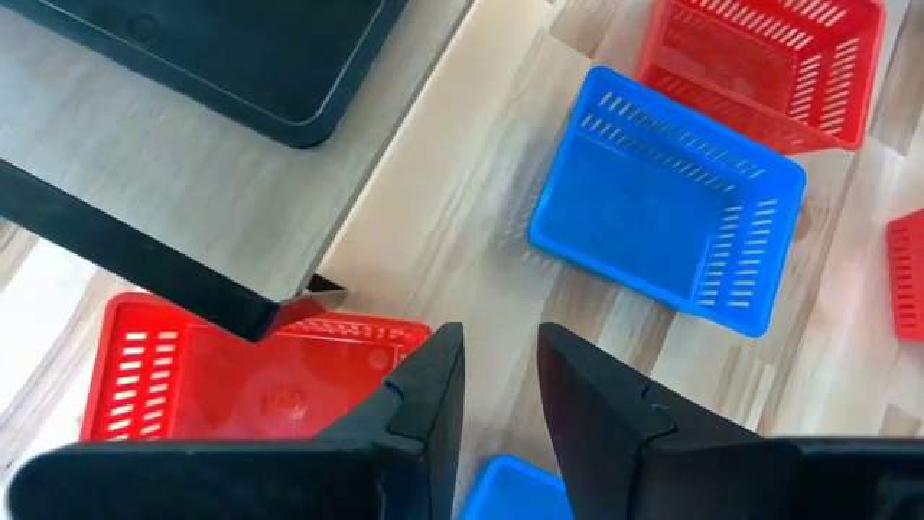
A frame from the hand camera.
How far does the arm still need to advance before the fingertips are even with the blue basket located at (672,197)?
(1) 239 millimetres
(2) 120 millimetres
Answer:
(1) 239 millimetres
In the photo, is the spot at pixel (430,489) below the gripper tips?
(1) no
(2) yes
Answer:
(2) yes
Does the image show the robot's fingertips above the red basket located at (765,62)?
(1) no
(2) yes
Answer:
(1) no
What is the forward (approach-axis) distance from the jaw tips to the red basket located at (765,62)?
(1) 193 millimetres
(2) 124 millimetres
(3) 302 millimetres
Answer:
(3) 302 millimetres
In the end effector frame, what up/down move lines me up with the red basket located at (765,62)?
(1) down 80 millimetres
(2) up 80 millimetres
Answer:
(2) up 80 millimetres
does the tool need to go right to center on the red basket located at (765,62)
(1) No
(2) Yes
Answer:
(2) Yes
